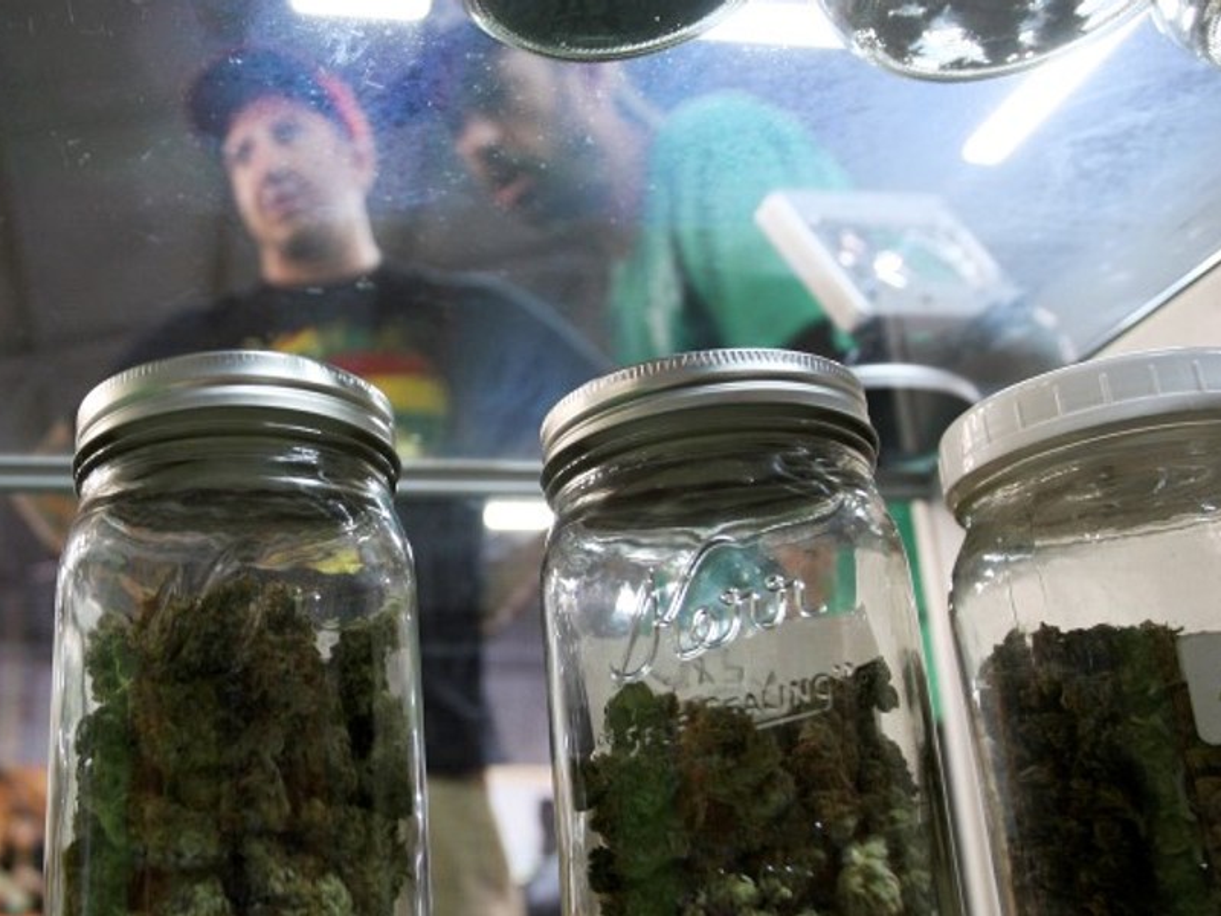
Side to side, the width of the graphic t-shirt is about 0.60 m.
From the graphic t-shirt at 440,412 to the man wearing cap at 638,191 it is 0.45 m.
